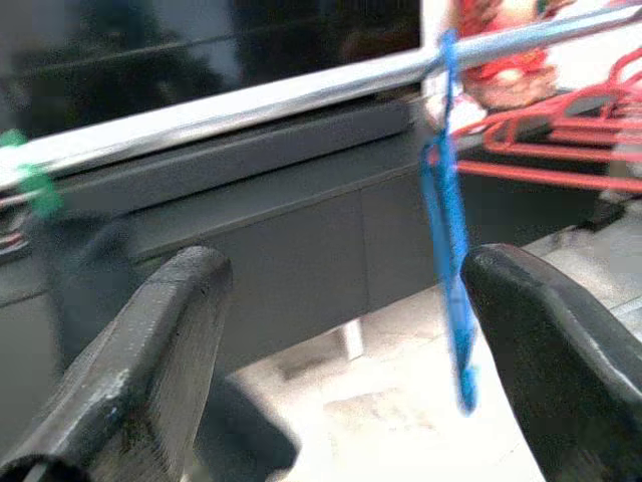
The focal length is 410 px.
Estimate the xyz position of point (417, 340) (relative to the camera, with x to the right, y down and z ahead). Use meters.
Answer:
(0.250, 0.267, 1.125)

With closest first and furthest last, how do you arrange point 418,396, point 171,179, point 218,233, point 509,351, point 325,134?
1. point 509,351
2. point 218,233
3. point 171,179
4. point 325,134
5. point 418,396

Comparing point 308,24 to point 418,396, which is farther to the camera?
point 418,396

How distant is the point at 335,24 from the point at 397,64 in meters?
0.654

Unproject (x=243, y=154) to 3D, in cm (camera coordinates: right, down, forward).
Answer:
(-16.6, -17.8, 80.5)

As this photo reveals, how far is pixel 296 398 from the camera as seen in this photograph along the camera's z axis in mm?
1011

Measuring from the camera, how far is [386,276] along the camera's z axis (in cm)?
88.8

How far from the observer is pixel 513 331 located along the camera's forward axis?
0.261 ft

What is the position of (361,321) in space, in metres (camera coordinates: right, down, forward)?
(0.102, 0.230, 1.207)

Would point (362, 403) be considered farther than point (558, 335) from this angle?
Yes

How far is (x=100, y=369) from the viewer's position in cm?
5.7

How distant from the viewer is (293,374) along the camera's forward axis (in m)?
1.072

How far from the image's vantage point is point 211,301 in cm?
8.4

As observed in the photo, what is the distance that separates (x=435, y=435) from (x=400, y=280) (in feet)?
1.131

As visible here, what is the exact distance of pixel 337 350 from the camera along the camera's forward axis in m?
1.124

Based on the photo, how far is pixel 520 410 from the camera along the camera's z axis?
3.07 inches

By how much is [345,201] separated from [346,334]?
427 mm

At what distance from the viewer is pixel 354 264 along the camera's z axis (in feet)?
2.731

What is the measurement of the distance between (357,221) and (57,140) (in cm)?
60.1

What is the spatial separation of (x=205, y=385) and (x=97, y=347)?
2.8 centimetres

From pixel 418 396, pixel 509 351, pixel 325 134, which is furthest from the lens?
pixel 418 396

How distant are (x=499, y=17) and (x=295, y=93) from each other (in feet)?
2.828

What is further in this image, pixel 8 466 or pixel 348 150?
pixel 348 150
